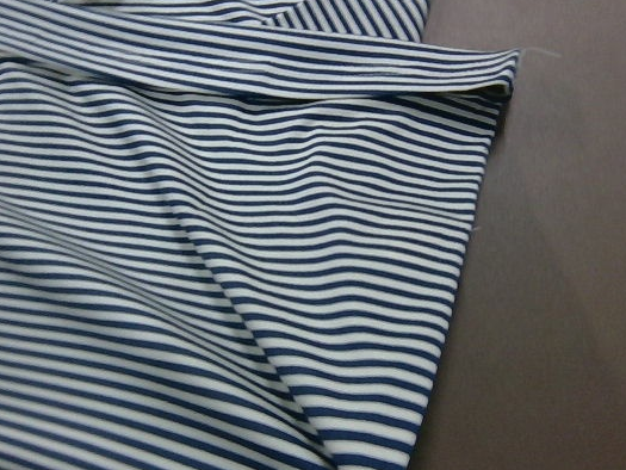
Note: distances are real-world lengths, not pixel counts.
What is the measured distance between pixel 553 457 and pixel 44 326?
21.9 cm

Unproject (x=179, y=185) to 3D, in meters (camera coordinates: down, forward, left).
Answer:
(-0.024, 0.263, 0.064)

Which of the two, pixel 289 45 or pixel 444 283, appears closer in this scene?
pixel 444 283

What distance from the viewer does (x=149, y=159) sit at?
0.889ft

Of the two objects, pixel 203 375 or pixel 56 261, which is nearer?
pixel 203 375

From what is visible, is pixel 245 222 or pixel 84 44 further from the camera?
pixel 84 44

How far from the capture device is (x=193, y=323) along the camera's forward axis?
0.786 ft

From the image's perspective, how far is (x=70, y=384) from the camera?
232 millimetres

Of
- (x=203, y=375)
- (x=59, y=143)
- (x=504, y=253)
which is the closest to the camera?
(x=203, y=375)

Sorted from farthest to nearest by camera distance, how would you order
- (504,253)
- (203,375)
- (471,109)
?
(471,109) → (504,253) → (203,375)

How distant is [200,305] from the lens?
0.25 metres

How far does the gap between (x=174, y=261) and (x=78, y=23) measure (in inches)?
6.17

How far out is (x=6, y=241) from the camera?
10.12 inches

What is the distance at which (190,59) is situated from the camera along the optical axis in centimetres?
29.2

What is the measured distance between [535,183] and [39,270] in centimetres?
22.7

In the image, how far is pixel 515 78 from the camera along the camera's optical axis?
0.27m

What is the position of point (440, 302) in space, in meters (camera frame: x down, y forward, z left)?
(0.029, 0.234, -0.054)

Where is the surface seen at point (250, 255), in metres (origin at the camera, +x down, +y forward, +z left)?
(0.010, 0.251, 0.028)

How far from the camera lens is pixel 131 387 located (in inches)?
8.94

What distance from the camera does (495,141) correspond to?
258 mm

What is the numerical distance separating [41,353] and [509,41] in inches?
10.38

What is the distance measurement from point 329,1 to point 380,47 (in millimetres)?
44

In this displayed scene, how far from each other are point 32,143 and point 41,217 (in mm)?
44
